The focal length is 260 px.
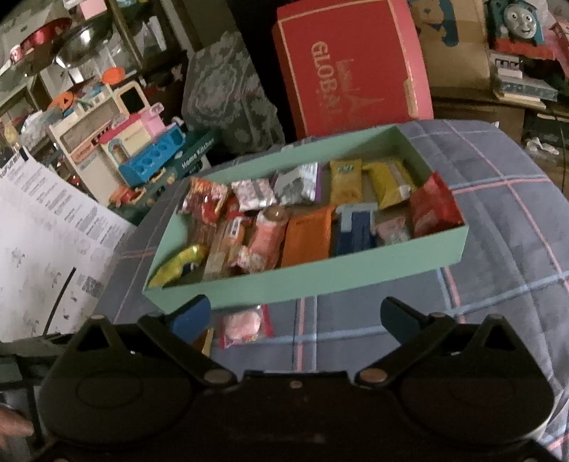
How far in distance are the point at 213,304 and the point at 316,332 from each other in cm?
12.7

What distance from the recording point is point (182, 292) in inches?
11.04

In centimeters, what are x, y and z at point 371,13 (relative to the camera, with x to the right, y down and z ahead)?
(16.9, -48.9, 41.3)

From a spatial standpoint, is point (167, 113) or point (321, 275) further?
point (167, 113)

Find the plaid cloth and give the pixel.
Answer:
(498,249)

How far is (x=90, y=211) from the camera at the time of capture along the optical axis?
571 millimetres

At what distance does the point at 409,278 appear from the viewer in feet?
0.860

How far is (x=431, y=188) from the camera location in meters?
0.257

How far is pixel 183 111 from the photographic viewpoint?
1.061 meters

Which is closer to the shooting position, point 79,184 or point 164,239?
point 164,239

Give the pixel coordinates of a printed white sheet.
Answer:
[46,249]

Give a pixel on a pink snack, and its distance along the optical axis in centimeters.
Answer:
(245, 325), 27.0 centimeters

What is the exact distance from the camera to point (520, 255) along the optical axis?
8.69 inches

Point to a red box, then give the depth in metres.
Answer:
(352, 68), 0.499 metres

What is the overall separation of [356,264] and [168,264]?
0.235 metres

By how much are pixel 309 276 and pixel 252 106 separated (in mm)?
836

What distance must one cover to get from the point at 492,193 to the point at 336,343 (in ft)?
0.954

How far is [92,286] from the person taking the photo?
477 millimetres

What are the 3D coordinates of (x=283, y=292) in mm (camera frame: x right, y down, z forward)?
(-11, 61, 278)

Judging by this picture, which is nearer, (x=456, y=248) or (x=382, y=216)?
(x=456, y=248)

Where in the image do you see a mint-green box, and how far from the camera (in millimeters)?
[320,277], 259 millimeters

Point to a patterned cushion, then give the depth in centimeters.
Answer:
(228, 92), 90.9 centimeters

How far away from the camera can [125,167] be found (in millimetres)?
746
